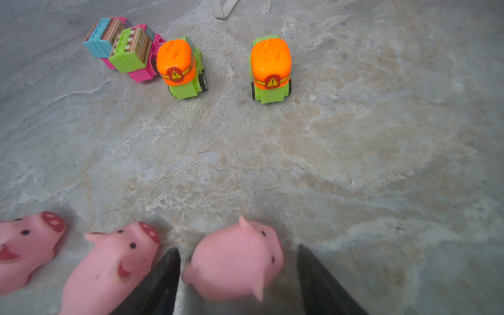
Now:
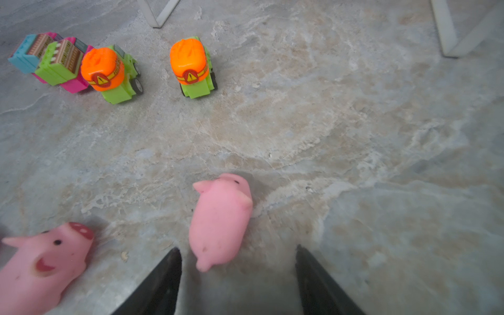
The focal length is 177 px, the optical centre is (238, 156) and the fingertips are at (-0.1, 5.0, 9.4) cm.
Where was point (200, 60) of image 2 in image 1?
[287, 65]
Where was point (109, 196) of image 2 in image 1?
[172, 197]
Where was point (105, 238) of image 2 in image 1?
[169, 243]
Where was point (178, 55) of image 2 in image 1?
[263, 57]
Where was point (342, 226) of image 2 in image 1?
[444, 284]
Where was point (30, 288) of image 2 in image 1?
[108, 290]
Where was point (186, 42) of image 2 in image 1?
[272, 42]
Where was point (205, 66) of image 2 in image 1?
[289, 71]
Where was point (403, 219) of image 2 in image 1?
out of view
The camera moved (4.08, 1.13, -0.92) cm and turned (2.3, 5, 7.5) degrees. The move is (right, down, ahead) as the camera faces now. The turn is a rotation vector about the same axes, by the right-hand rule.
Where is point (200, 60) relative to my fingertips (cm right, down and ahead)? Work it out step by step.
In image 1: (287, 65)
Lens distortion: small
Corrected for the turn = (287, 65) rotated by (-2.3, -5, -7.5) degrees = (259, 71)
Disparity in x = 259 − 200 = 59 px
Pixels from centre = 259 − 238 = 21 px
Depth = (focal length × move right − pixels from centre × move ahead) ÷ disparity = (177 × 4.08 − 21 × (-0.92)) ÷ 59 = (722.16 − (-19.32)) ÷ 59 = 741.48 ÷ 59 = 12.6 cm
Right of the camera ≈ -2.7 cm
Down from the camera ≈ -6.4 cm
Offset = (right, down, depth) − fingertips = (-2.7, -6.4, 12.6) − (-0.1, 5.0, 9.4) = (-2.6, -11.4, 3.2) cm
Between the fingers? no
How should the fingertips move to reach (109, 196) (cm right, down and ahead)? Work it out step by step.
In image 1: (172, 197)
Lens distortion: small
Corrected for the turn = (172, 197) rotated by (-2.3, -5, -7.5) degrees = (160, 216)
Disparity in x = 160 − 109 = 51 px
Pixels from centre = 160 − 238 = -78 px
Depth = (focal length × move right − pixels from centre × move ahead) ÷ disparity = (177 × 4.08 − (-78) × (-0.92)) ÷ 51 = (722.16 − 71.76) ÷ 51 = 650.4 ÷ 51 = 12.8 cm
Right of the camera ≈ -9.3 cm
Down from the camera ≈ 2.6 cm
Offset = (right, down, depth) − fingertips = (-9.3, 2.6, 12.8) − (-0.1, 5.0, 9.4) = (-9.2, -2.4, 3.4) cm
Between the fingers? no
